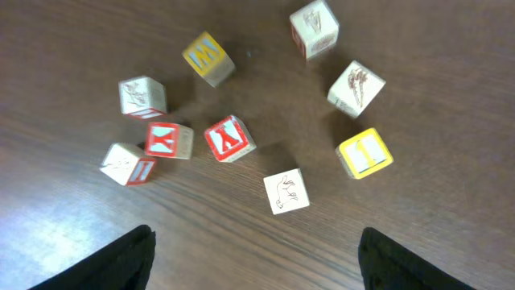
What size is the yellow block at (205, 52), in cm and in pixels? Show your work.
Actual size ≈ 3.1 cm
Opposite edges: (191, 66), (216, 42)
Size in pixels = √((216 − 191)² + (66 − 42)²) = 35 px
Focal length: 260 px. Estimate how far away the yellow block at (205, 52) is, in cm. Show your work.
Depth = focal length × actual size ÷ size in pixels = 260 × 3.1 ÷ 35 = 23.0 cm
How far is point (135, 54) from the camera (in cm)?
28.7
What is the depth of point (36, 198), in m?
0.292
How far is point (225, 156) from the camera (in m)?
0.221
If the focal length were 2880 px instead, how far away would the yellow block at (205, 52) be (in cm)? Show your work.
Depth = focal length × actual size ÷ size in pixels = 2880 × 3.1 ÷ 35 = 255.1 cm
